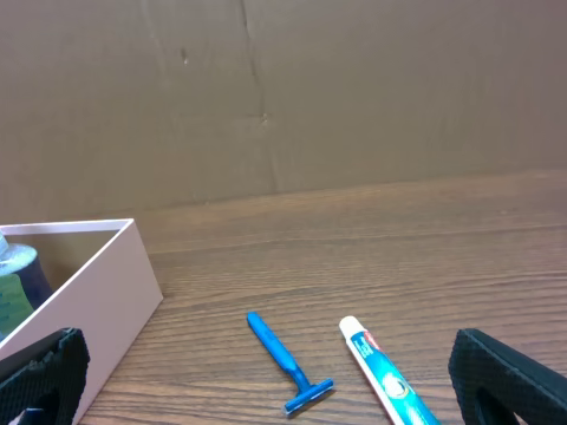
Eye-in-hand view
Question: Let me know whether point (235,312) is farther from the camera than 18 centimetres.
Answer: yes

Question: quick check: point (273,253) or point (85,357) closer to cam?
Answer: The nearer one is point (85,357).

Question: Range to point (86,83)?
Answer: That's 58.2 centimetres.

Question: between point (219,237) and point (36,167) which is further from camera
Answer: Point (36,167), by depth.

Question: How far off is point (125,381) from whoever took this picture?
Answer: About 32.9 centimetres from the camera.

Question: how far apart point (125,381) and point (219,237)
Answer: About 24.5 centimetres.

